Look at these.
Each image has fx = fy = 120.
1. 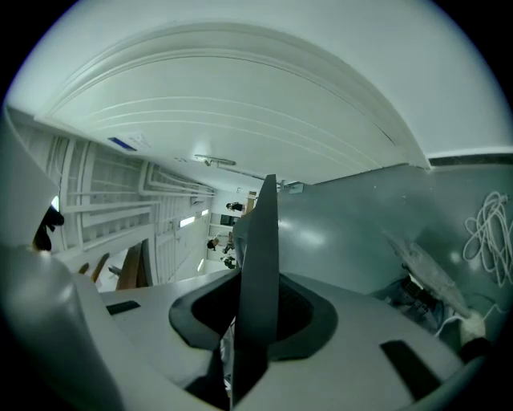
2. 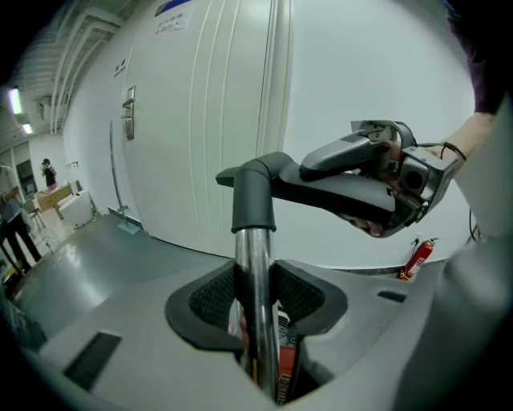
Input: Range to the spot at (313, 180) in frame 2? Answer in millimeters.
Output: ~108 millimeters.
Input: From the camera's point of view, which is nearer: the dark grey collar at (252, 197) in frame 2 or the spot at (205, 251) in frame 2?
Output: The dark grey collar at (252, 197) in frame 2.
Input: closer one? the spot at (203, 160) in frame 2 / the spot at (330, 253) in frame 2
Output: The spot at (203, 160) in frame 2.
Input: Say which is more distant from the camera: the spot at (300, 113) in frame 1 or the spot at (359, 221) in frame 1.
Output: The spot at (359, 221) in frame 1.
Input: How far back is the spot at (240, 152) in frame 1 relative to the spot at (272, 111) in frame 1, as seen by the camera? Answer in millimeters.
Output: ~381 millimeters.
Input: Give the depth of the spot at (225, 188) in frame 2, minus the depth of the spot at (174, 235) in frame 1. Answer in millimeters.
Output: -2381 millimeters.
